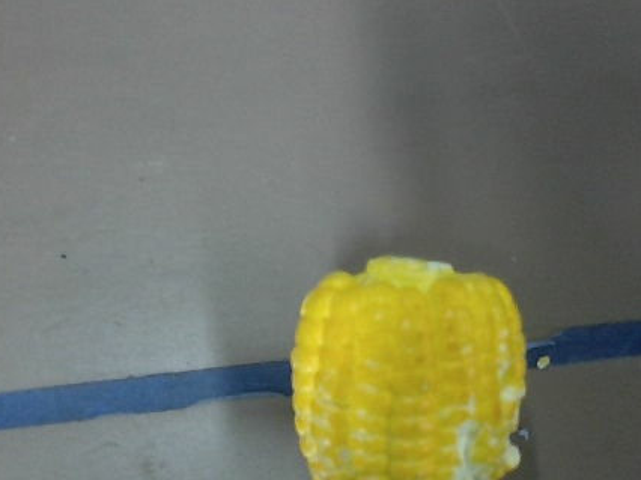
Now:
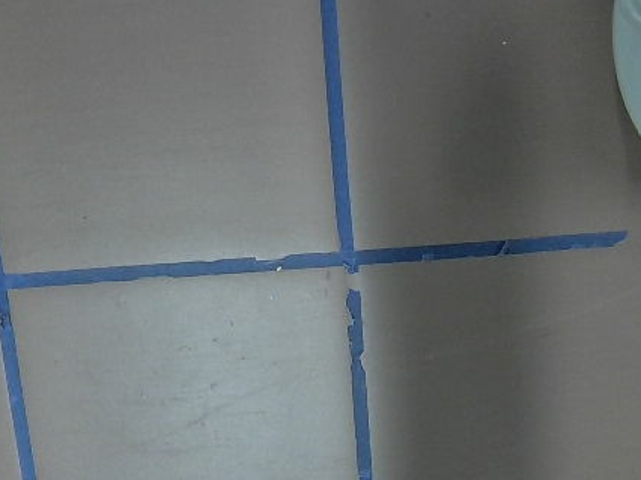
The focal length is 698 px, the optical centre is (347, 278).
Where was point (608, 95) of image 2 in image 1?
out of view
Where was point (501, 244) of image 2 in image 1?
out of view
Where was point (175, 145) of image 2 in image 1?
[288, 70]
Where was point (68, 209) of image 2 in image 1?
[21, 238]
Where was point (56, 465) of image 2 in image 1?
out of view
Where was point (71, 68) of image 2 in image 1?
out of view
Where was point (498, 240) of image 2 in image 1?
out of view
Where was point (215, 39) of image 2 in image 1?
out of view
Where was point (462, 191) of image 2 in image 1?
out of view
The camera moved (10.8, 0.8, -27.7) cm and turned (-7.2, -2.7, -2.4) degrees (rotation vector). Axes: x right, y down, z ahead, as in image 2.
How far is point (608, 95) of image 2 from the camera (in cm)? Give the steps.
Match in image 1: out of view, so can't triangulate
Depth: about 44.5 cm
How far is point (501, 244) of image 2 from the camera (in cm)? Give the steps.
Match in image 1: out of view, so can't triangulate
Depth: about 46.3 cm
